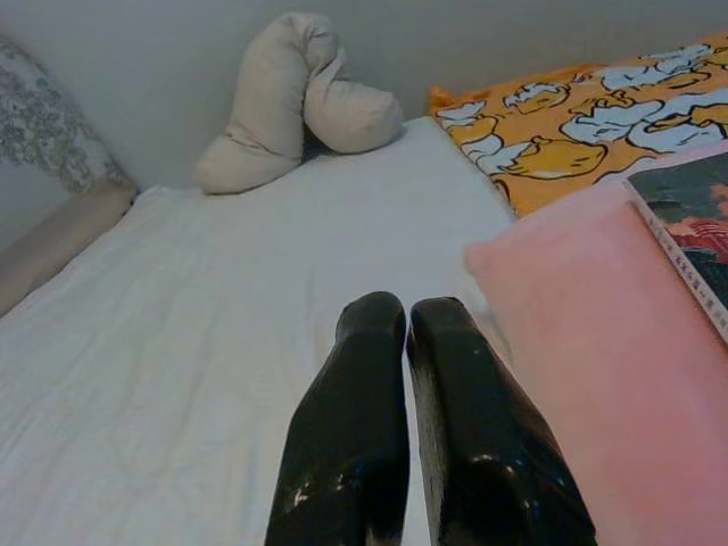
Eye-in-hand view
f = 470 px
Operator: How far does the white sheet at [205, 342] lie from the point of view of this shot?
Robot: 51.2 cm
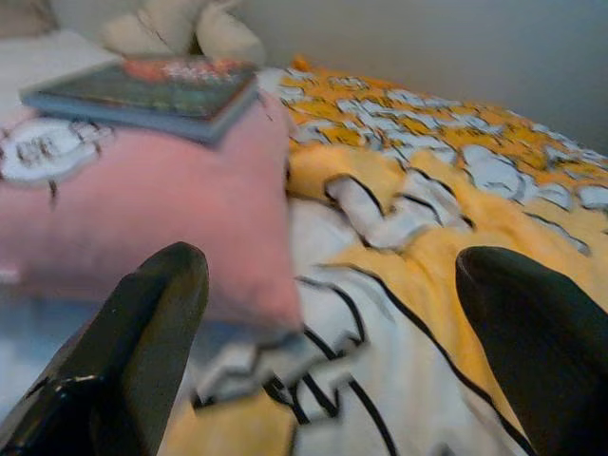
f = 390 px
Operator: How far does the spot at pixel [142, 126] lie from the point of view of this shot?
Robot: 28.4 cm
